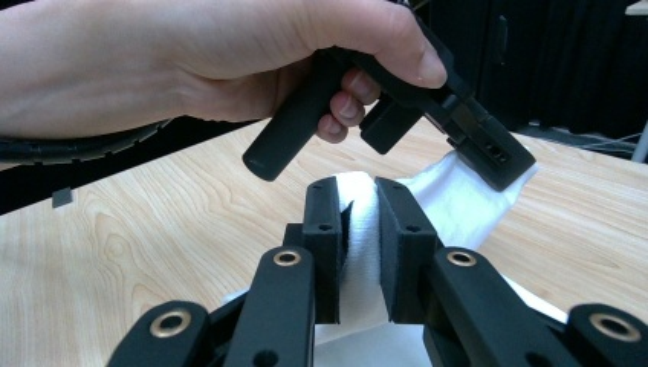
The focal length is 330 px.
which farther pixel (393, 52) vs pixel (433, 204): pixel (433, 204)
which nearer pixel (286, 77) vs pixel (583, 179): pixel (286, 77)
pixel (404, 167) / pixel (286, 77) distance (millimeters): 259
